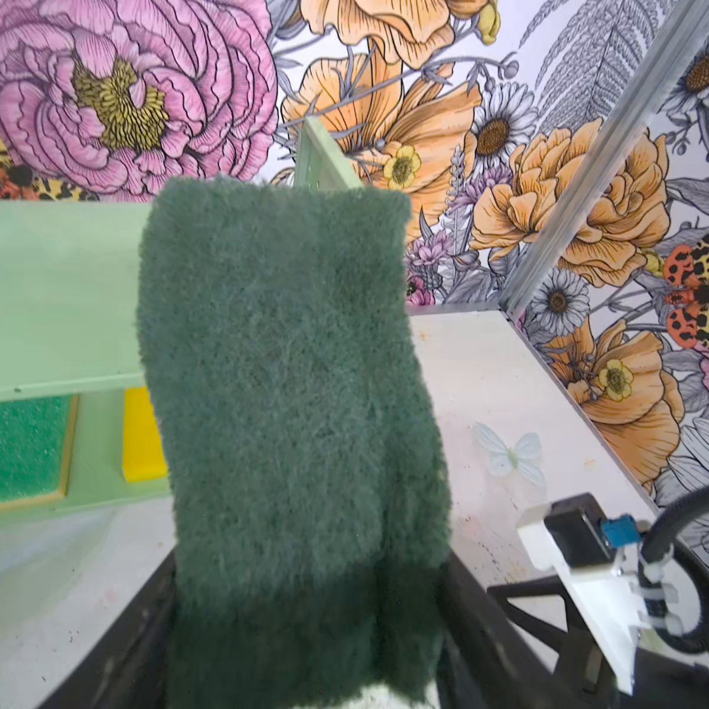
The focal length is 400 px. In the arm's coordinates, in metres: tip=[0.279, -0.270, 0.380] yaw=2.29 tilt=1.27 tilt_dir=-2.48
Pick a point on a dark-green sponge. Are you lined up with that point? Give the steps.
Dark-green sponge: at (286, 399)
Spot straight below the gripper: (308, 572)
Gap right in the image ≈ -0.009 m
Gap up in the image ≈ 0.023 m
Image right, in the arm's axes = (cos(yaw), sin(yaw)) = (cos(2.29), sin(2.29)) = (-0.659, 0.752)
Image up, in the arm's axes = (-sin(yaw), cos(yaw)) = (-0.752, -0.659)
Move = gap right * image right + gap up * image up = -0.009 * (-0.659, 0.752) + 0.023 * (-0.752, -0.659) = (-0.011, -0.022) m
Goal = tip + move = (0.279, -0.270) + (-0.011, -0.022) = (0.268, -0.292) m
Distance to move = sqrt((-0.011)^2 + (-0.022)^2) = 0.025 m
Lined up (within 0.02 m)? 0.025 >= 0.02, so no
